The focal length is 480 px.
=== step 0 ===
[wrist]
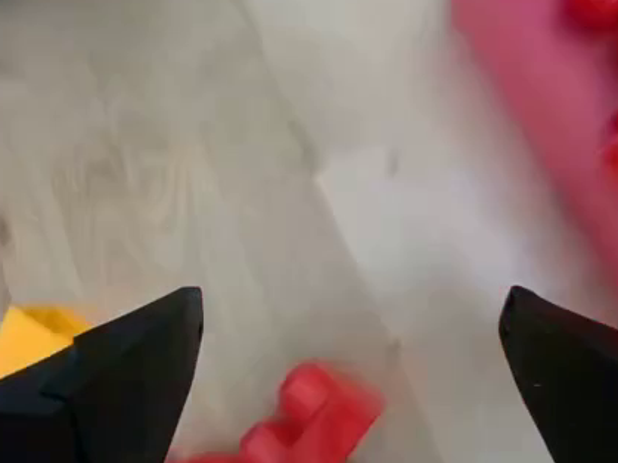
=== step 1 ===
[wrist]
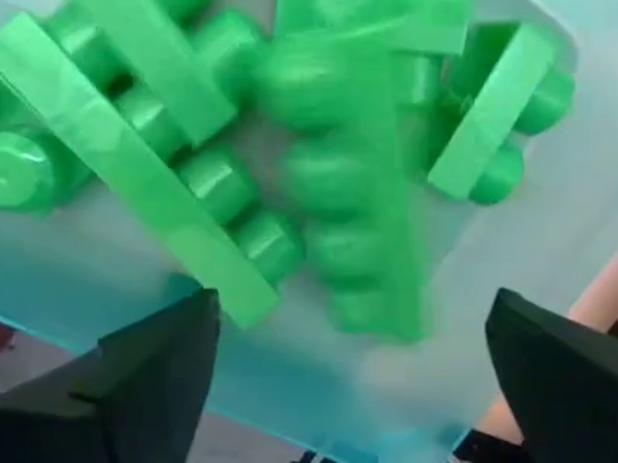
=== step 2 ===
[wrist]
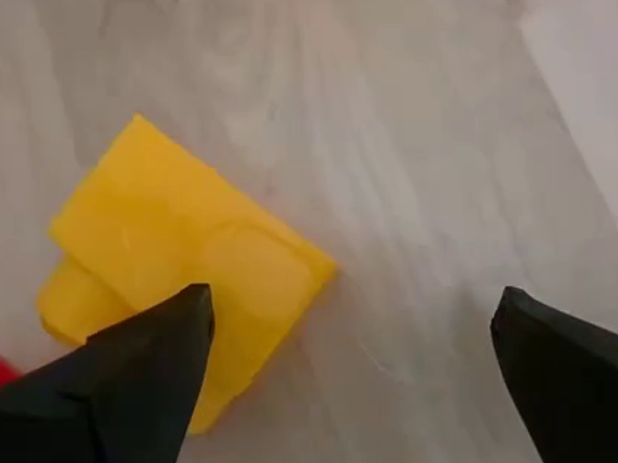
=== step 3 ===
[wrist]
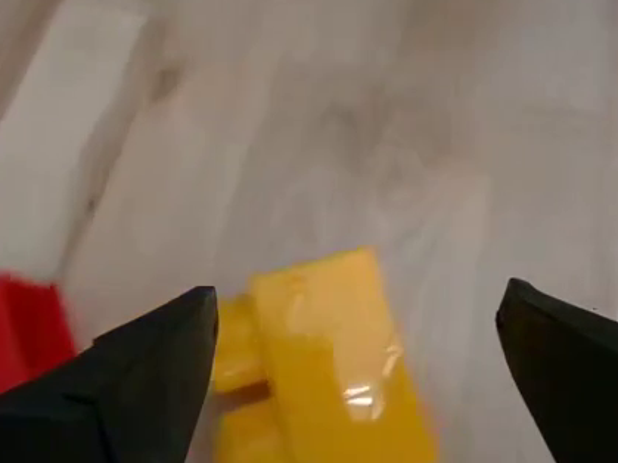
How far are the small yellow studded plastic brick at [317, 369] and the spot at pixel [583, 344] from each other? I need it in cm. 7.4 cm
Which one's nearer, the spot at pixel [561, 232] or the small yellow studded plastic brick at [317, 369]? the small yellow studded plastic brick at [317, 369]
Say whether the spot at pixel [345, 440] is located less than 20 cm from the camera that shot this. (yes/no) yes
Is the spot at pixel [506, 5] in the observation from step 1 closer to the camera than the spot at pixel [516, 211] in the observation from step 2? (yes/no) no
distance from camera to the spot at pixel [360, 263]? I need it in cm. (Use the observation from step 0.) 23.3 cm
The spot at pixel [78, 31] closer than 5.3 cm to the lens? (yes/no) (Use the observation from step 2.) no
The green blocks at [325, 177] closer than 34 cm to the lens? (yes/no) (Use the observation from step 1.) yes
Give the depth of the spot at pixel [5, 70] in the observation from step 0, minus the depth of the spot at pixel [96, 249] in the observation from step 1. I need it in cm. 9.9 cm
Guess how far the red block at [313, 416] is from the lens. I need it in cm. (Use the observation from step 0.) 20.4 cm
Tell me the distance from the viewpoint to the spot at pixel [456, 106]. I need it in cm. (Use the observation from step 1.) 15.7 cm
